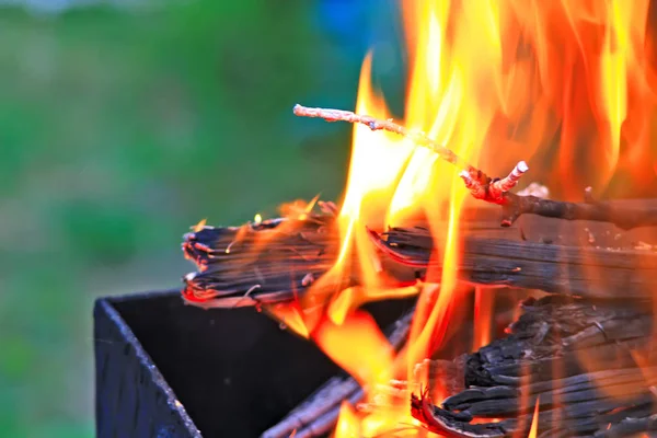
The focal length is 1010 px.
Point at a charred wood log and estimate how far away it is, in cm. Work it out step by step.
Pixel: (257, 261)
Opposite edges: (184, 277), (337, 242)
Size in the image = sqrt((337 - 184)^2 + (277 - 242)^2) = 157 px
Actual size: about 10.5 cm
Depth = focal length * actual size / size in the image = 1010 * 10.5 / 157 = 67.5 cm
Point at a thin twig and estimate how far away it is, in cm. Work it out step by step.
Pixel: (392, 128)
Opposite edges: (298, 104), (486, 176)
Size in the image = sqrt((486 - 298)^2 + (176 - 104)^2) = 201 px
Actual size: about 12.0 cm
Depth = focal length * actual size / size in the image = 1010 * 12.0 / 201 = 60.3 cm
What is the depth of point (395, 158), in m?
0.701
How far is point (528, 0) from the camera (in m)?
0.829
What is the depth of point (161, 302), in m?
0.792
